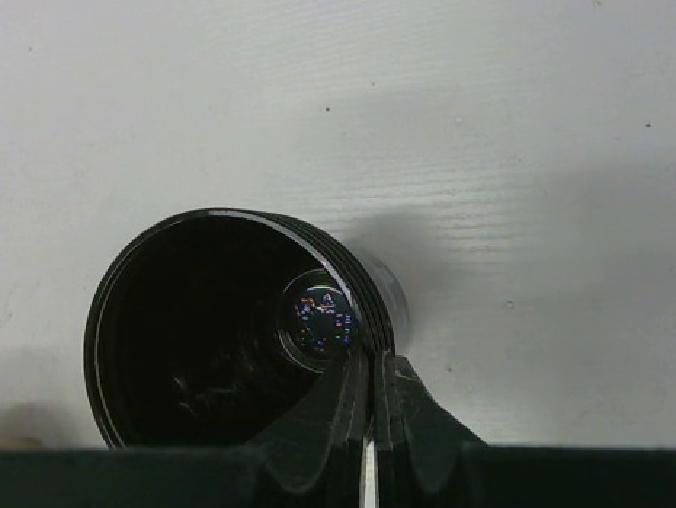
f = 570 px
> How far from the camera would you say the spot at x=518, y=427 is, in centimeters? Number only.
24.6
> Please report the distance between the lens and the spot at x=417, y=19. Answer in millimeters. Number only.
253
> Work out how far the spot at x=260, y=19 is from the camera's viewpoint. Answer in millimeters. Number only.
276
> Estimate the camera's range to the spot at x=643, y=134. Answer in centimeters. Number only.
22.6
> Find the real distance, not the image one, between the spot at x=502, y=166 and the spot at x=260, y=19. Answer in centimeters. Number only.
13.4
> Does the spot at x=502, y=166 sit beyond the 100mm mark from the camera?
Yes
